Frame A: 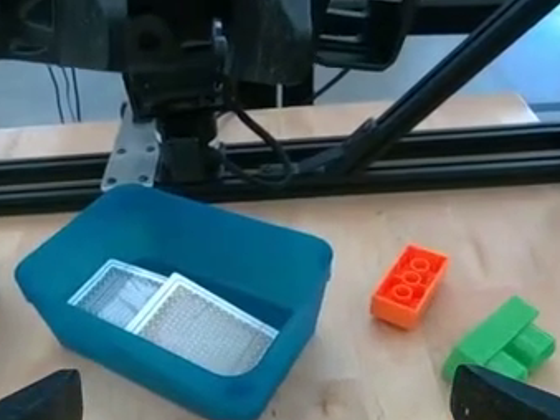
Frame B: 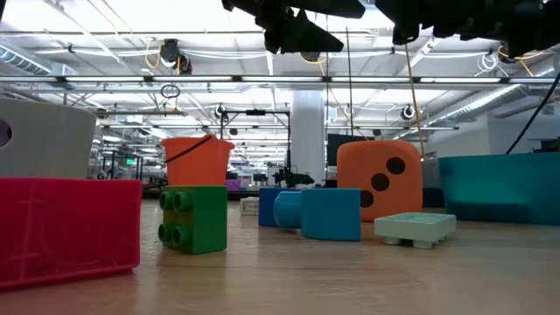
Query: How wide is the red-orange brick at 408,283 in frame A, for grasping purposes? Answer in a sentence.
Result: It's about 3.7 centimetres across.
